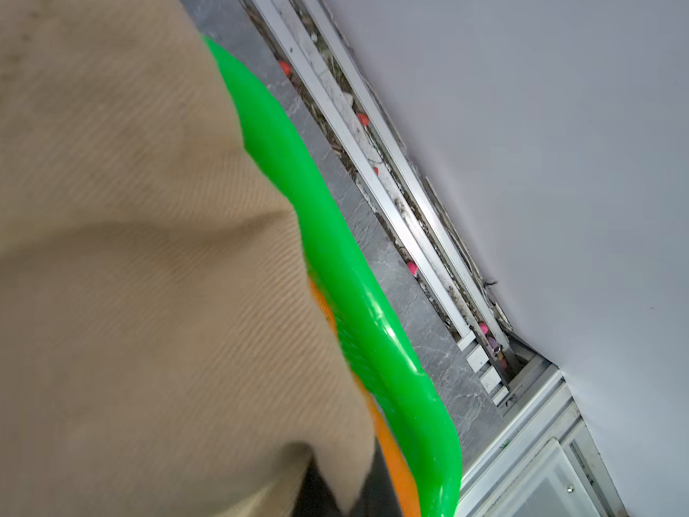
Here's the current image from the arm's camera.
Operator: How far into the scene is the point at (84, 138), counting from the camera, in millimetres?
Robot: 69 millimetres.
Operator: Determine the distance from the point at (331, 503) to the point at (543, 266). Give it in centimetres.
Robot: 24.0 centimetres.
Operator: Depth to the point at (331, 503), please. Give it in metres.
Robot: 0.067 metres.
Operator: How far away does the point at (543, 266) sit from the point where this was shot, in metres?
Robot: 0.255 metres.
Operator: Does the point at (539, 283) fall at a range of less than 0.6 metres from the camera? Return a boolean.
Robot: True
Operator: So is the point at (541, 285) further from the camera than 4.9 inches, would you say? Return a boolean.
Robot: True
